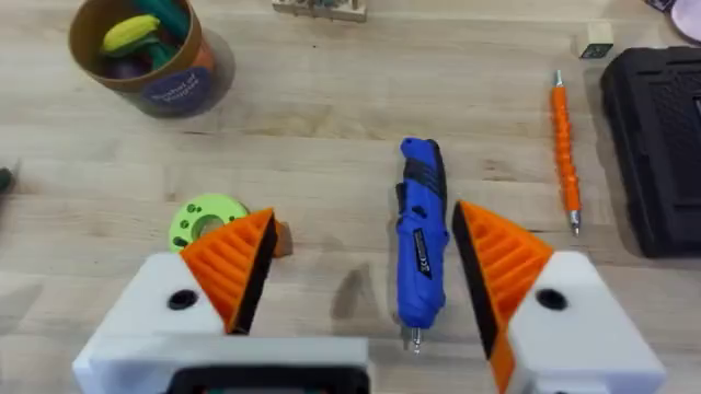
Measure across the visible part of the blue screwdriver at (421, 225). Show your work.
True span ≈ 20.0 cm
Opposite edges: (421, 139), (423, 328)
Span in pixels = √((423 − 421)² + (328 − 139)²) = 189 px
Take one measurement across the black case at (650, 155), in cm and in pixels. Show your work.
True span ≈ 23.0 cm
Opposite edges: (650, 48), (650, 256)
Span in pixels = 256 − 48 = 208 px
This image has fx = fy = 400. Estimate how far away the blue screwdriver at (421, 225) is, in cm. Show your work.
Distance from the camera = focal length × true span / span in pixels = 400 × 20.0 / 189 = 42.3 cm
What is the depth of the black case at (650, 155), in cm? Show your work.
Distance from the camera = focal length × true span / span in pixels = 400 × 23.0 / 208 = 44.2 cm
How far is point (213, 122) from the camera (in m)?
0.50
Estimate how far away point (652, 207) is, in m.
0.41
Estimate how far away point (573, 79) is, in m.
0.51
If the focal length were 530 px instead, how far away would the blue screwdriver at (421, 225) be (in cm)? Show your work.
Distance from the camera = focal length × true span / span in pixels = 530 × 20.0 / 189 = 56.1 cm
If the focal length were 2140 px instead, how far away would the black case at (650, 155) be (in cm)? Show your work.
Distance from the camera = focal length × true span / span in pixels = 2140 × 23.0 / 208 = 236.6 cm
